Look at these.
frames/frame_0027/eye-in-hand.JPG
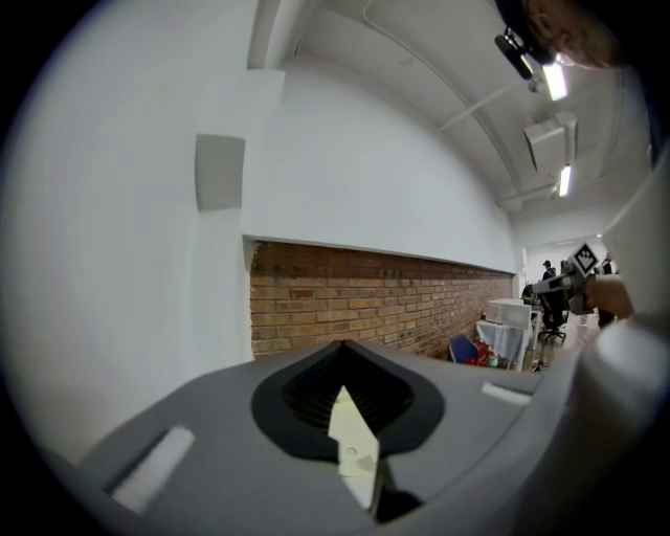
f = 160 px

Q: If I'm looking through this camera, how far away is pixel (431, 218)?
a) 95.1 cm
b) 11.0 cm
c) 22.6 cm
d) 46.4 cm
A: a) 95.1 cm
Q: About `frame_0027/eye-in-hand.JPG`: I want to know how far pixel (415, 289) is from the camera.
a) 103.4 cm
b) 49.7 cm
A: a) 103.4 cm
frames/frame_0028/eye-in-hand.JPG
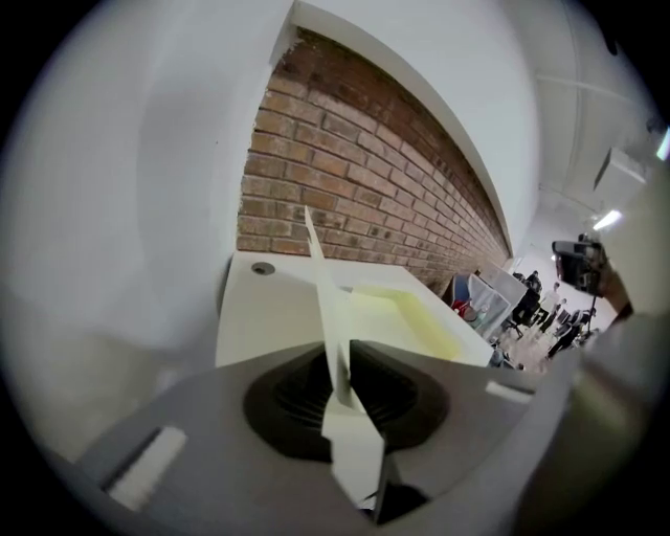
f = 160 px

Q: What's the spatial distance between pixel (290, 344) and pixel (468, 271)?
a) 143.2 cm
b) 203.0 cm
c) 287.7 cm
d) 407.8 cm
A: b) 203.0 cm
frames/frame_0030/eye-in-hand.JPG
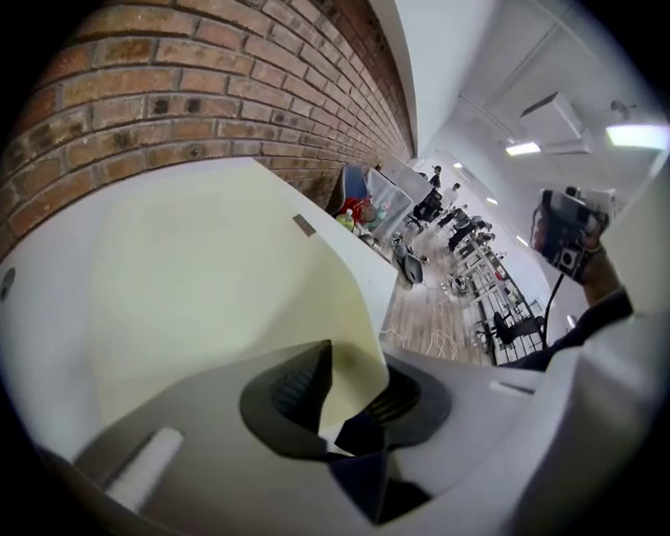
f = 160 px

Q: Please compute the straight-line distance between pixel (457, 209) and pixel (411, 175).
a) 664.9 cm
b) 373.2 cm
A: b) 373.2 cm
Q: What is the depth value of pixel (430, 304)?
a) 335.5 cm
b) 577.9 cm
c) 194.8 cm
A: c) 194.8 cm
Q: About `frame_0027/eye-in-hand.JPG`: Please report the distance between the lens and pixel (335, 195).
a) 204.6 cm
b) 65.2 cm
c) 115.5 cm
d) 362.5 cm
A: b) 65.2 cm
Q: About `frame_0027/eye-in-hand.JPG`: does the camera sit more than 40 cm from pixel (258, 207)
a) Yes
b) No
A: a) Yes
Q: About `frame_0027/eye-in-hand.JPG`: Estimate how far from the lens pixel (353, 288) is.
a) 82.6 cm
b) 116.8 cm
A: a) 82.6 cm
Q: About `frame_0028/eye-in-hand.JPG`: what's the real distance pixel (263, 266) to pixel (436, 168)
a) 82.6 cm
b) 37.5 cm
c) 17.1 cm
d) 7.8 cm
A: a) 82.6 cm
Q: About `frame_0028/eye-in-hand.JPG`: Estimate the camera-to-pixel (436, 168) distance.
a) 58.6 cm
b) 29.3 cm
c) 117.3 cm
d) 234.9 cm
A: a) 58.6 cm
